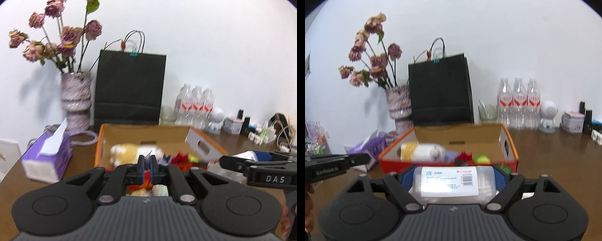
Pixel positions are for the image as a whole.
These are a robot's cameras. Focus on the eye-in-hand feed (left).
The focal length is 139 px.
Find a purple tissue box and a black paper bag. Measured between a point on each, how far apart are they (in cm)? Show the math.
Purple tissue box: at (48, 157), depth ≈ 23.2 cm
Black paper bag: at (129, 87), depth ≈ 49.1 cm
Offset across the image ≈ 25.3 cm
Depth offset = 49.1 - 23.2 = 25.9 cm
Total distance = √(offset across the image² + depth offset²) = √(25.3² + 25.9²) = 36.2 cm
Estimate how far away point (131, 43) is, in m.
0.524
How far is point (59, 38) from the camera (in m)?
0.445
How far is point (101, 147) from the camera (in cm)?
33.3
